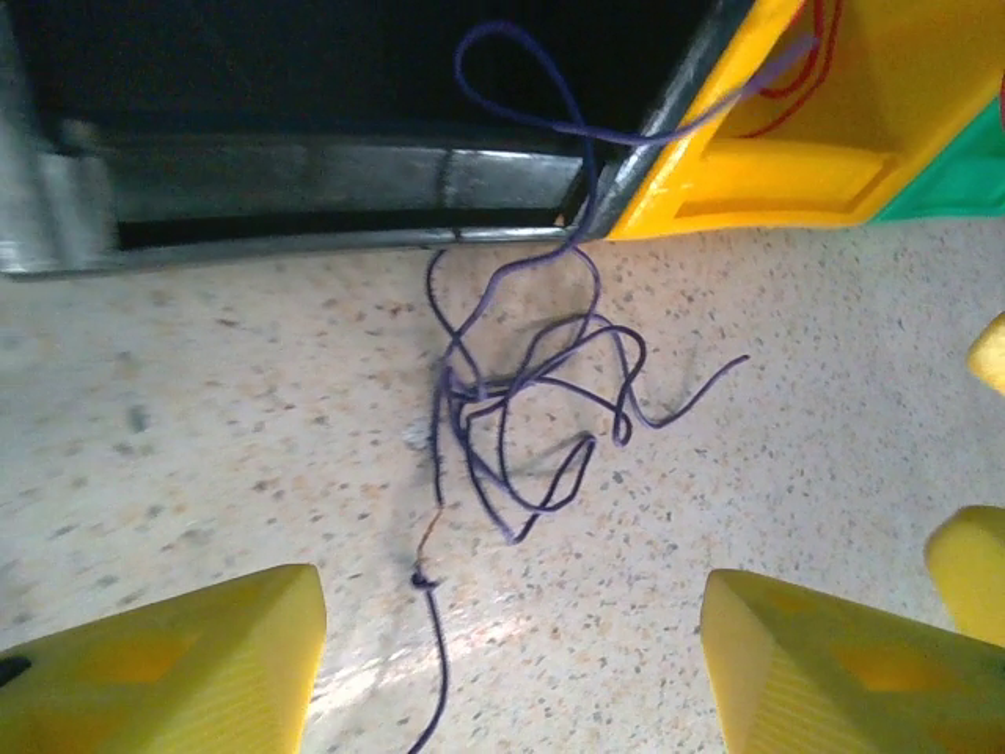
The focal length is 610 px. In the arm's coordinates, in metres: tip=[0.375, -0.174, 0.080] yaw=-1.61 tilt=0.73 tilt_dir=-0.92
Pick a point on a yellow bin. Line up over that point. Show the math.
Yellow bin: pixel (916, 63)
Going straight down, the gripper lands at: (352, 507)
Offset right in the picture ≈ 0.157 m
Offset up in the picture ≈ 0.127 m
Picture right, in the arm's axes = (cos(yaw), sin(yaw)) = (cos(-1.61), sin(-1.61)) = (-0.039, -0.999)
Picture up, in the arm's axes = (-sin(yaw), cos(yaw)) = (0.999, -0.039)
Move = offset right × picture right + offset up × picture up = 0.157 × (-0.039, -0.999) + 0.127 × (0.999, -0.039) = (0.121, -0.162) m
New position = tip + move = (0.375, -0.174) + (0.121, -0.162) = (0.496, -0.336) m
Distance to move = √(0.121² + (-0.162)²) = 0.202 m
Lined up already (within 0.02 m)? 0.202 ≥ 0.02, so no
